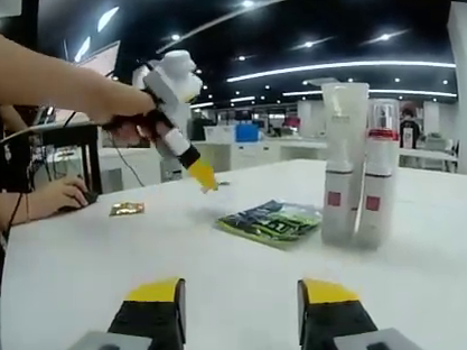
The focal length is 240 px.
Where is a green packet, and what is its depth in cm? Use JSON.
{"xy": [277, 223], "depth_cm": 31.6}
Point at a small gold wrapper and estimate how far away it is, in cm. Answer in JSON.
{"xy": [122, 209], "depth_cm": 38.5}
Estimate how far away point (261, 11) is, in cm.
295.9
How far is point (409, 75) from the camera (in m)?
4.072
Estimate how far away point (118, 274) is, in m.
0.195
